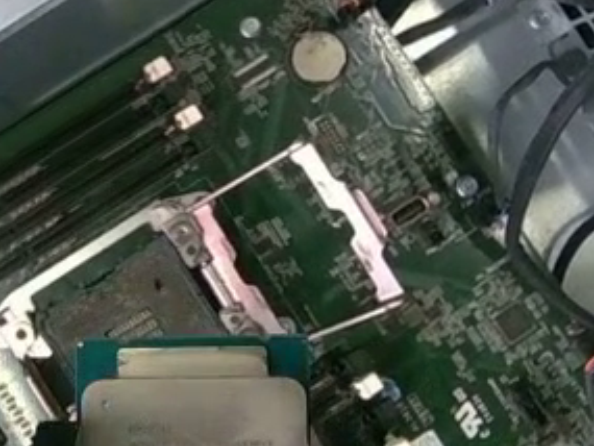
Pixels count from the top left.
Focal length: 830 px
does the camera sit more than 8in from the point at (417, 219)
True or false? True.
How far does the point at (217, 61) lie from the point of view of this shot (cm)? Approx. 31.1cm.
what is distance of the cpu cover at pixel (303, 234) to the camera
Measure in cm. Approx. 31.8cm.
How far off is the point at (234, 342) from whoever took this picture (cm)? Approx. 17.1cm.
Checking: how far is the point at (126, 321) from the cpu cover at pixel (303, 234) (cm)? Approx. 7.4cm.
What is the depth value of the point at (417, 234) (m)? Approx. 0.325m.
